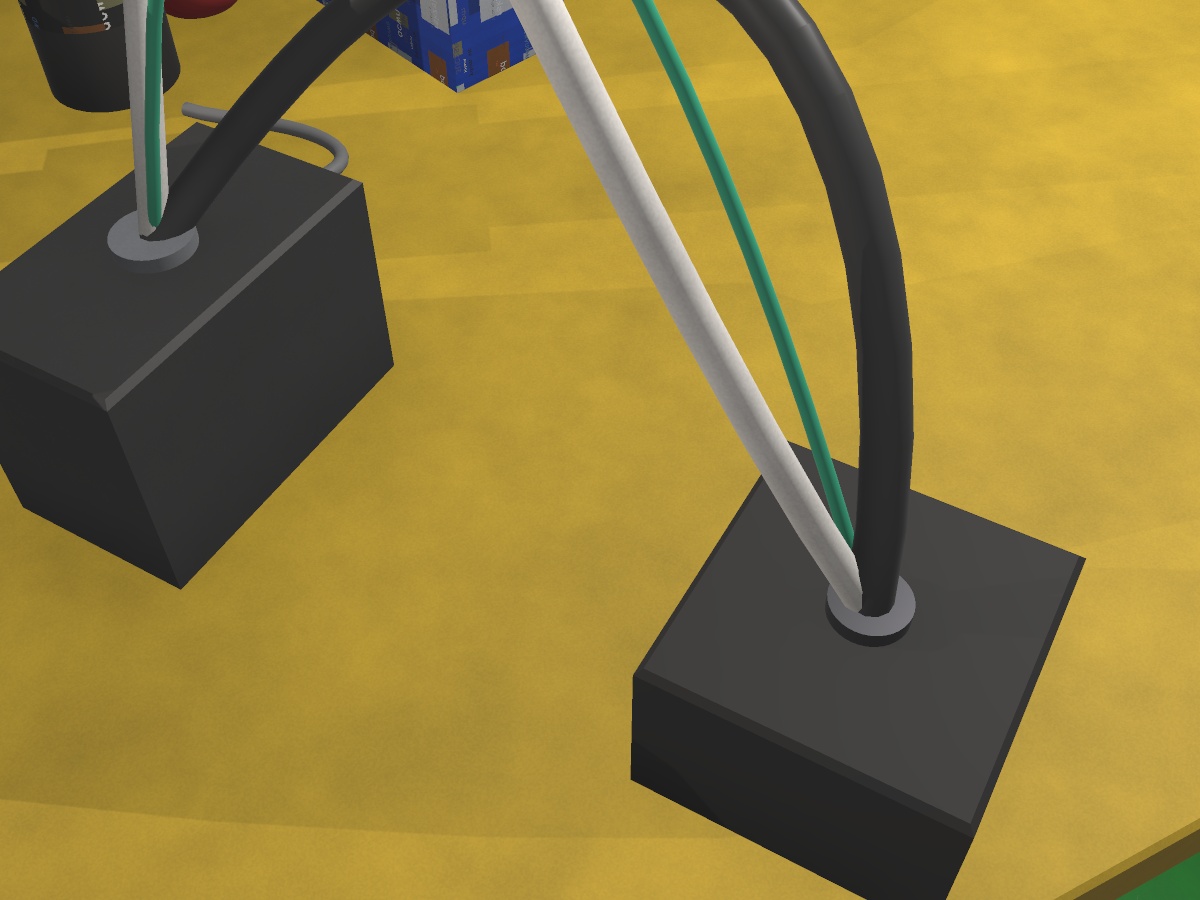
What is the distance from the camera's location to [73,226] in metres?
0.412

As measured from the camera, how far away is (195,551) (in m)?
0.423

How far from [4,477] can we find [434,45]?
0.277 metres

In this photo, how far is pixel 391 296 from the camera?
0.520 meters

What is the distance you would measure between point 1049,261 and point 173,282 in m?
0.338

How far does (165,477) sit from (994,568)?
0.241m

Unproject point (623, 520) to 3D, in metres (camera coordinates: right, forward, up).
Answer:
(0.008, 0.444, -0.024)

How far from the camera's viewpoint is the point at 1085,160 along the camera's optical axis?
576mm

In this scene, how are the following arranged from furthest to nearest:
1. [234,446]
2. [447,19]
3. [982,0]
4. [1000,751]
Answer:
1. [982,0]
2. [447,19]
3. [234,446]
4. [1000,751]

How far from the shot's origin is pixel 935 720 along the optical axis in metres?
0.325

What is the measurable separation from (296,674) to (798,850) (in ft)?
0.523

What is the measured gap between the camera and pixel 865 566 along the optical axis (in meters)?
0.330

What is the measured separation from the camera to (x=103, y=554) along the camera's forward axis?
0.436 m

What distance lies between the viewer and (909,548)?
361 mm

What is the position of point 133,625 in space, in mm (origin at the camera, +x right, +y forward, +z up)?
(-147, 417, -55)

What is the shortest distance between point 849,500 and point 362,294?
0.185 metres

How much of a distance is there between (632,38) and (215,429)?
0.334m

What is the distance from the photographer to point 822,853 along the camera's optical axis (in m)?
0.349

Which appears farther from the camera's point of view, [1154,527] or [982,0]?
[982,0]

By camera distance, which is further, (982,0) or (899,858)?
(982,0)

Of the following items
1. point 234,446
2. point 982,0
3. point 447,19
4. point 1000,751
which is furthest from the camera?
point 982,0

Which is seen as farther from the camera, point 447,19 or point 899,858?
point 447,19

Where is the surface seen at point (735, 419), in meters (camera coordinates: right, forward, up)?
(0.030, 0.297, 0.007)
